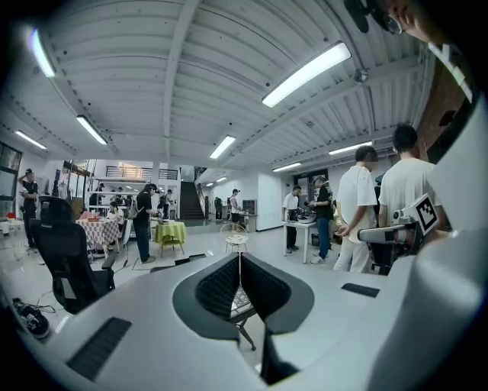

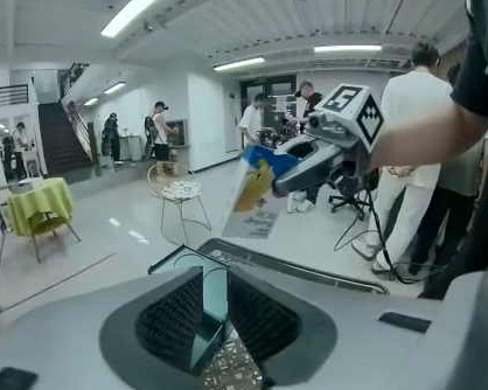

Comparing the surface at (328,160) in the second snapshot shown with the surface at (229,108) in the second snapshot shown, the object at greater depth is the surface at (229,108) in the second snapshot shown.
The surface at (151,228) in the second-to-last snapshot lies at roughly 3.0 m from the camera.
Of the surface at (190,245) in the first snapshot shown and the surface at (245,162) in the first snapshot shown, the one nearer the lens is the surface at (190,245) in the first snapshot shown.
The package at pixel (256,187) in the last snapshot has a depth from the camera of 0.2 m.
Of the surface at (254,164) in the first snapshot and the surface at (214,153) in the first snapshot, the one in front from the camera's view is the surface at (214,153) in the first snapshot.
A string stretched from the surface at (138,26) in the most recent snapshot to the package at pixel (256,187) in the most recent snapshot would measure 3.5 m.
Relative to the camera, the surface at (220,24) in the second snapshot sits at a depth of 2.2 m.
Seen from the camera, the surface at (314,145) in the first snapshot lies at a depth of 3.0 m.
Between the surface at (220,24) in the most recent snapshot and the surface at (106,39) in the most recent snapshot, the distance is 2.0 m.
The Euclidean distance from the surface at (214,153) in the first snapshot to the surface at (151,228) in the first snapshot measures 3.0 m.
